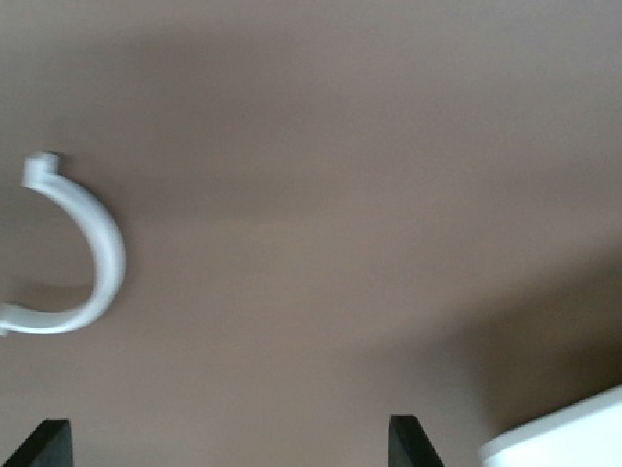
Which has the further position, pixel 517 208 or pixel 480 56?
pixel 517 208

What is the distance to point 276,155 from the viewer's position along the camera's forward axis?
1.434ft

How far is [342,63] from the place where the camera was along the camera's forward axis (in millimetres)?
405

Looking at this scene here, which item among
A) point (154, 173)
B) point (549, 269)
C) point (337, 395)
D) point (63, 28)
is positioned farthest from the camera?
point (337, 395)

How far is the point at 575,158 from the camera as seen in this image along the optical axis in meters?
0.44

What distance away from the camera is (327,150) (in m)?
0.43

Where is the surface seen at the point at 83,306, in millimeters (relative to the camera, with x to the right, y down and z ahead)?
(-218, 70, 499)

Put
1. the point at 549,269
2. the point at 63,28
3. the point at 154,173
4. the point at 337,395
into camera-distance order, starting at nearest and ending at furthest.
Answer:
the point at 63,28, the point at 154,173, the point at 549,269, the point at 337,395

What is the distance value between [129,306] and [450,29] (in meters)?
0.37

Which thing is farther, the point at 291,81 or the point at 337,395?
the point at 337,395

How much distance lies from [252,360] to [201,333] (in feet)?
0.19

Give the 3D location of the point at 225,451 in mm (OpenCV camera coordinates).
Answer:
(-95, 238, 583)

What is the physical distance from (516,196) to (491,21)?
140 mm

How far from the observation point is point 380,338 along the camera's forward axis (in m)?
0.52

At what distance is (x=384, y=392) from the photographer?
54.4cm

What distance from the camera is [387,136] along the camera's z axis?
430mm

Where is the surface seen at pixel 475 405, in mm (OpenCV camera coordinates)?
(162, 171, 548)

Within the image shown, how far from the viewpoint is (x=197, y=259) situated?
18.90 inches

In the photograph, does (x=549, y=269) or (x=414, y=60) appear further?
(x=549, y=269)

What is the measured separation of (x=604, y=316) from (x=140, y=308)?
16.73 inches

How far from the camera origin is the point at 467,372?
0.53m

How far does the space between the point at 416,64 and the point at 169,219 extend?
239mm

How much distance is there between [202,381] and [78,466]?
0.20 m
